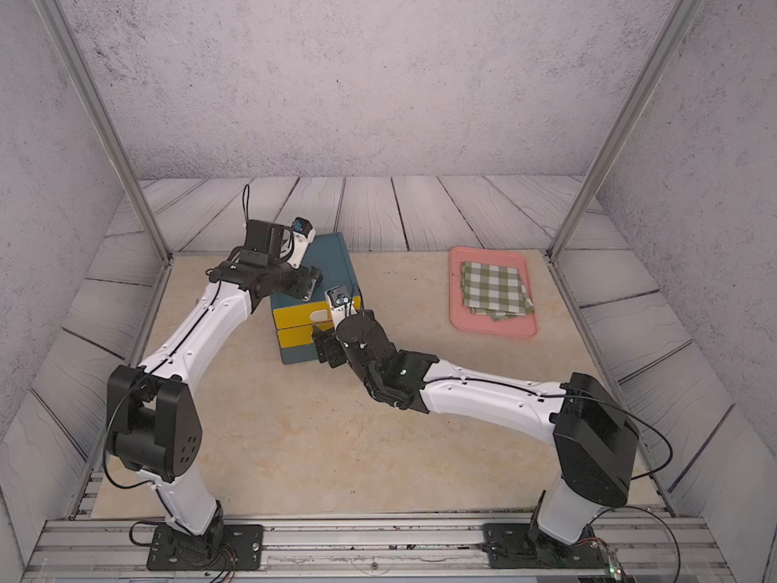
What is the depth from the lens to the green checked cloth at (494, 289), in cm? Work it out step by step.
Physical size ≈ 17.7 cm
Edge pixels: (461, 289), (526, 289)
Apparent size = 526 - 461 = 65 px
Focal length ≈ 410 px
Distance = focal length · physical size / apparent size = 410 · 17.7 / 65 = 111.6 cm
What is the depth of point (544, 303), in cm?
111.1
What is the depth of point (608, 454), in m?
0.452
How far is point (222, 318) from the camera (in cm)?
55.9
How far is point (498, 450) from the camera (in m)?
0.863
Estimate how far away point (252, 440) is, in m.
0.880
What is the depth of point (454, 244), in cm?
125.6
